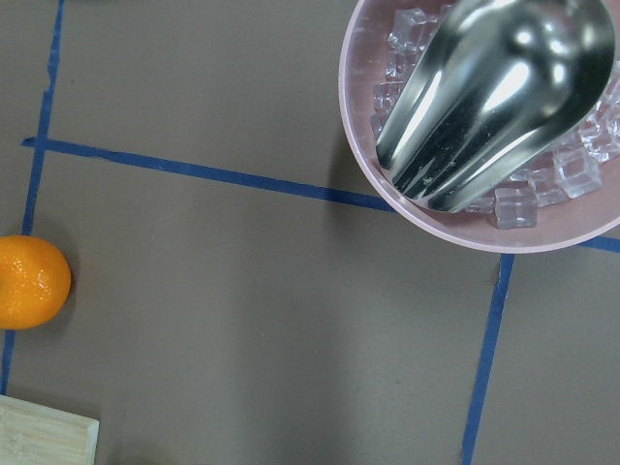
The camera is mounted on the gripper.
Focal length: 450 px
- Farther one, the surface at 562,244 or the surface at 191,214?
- The surface at 191,214
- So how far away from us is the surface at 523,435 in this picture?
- 35 centimetres
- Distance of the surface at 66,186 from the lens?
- 39 centimetres
